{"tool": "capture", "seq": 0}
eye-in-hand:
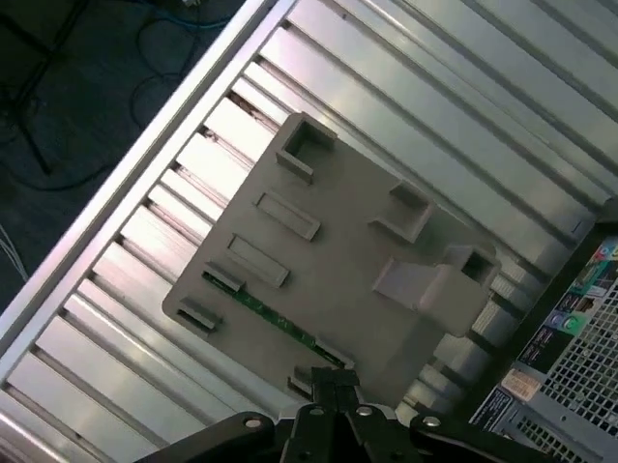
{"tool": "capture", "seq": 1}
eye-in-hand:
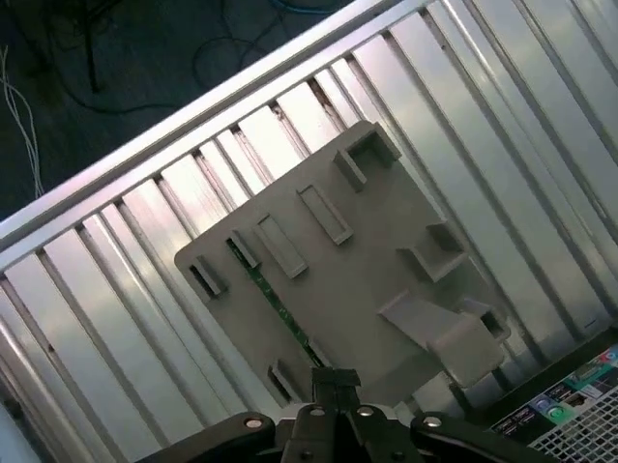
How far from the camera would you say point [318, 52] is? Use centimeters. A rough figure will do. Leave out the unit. 34
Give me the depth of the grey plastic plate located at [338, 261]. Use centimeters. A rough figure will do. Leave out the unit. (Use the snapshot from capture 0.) 33
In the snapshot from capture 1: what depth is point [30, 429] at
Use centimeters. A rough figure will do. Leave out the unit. 32
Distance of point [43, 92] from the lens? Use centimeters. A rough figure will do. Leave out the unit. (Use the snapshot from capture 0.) 112
